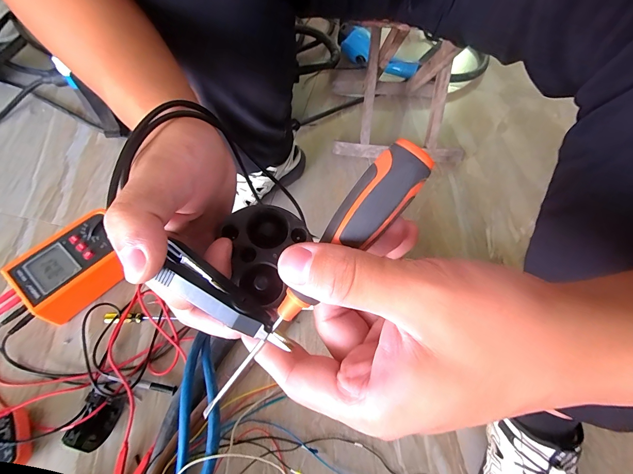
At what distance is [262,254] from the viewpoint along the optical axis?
194 millimetres

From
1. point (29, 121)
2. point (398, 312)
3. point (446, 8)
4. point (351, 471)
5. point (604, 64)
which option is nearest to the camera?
point (398, 312)

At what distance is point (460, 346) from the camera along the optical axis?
0.11m

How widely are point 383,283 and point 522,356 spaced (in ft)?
0.16

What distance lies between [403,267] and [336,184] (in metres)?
0.55

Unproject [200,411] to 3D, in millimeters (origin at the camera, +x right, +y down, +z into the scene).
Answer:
(-144, 217, 400)

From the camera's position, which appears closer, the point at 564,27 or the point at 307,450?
the point at 564,27

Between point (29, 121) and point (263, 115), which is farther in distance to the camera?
point (29, 121)

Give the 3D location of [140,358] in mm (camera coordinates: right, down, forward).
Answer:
(-252, 174, 462)

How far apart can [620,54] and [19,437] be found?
0.66 metres

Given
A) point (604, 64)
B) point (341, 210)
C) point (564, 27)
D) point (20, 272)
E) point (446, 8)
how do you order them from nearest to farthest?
point (341, 210)
point (604, 64)
point (564, 27)
point (446, 8)
point (20, 272)

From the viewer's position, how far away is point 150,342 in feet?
1.55

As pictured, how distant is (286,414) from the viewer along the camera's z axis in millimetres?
432

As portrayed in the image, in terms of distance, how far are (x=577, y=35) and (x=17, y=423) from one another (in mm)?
663

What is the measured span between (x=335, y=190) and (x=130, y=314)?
1.353ft

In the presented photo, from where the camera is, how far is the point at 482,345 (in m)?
0.10

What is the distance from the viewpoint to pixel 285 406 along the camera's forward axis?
0.44 m

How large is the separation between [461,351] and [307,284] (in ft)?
0.19

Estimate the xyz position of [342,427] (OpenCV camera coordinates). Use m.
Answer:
(0.035, 0.255, 0.428)

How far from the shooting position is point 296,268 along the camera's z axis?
0.416 feet

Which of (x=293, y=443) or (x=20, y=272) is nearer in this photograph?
(x=293, y=443)

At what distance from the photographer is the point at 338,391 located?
0.13m

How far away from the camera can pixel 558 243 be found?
0.773ft
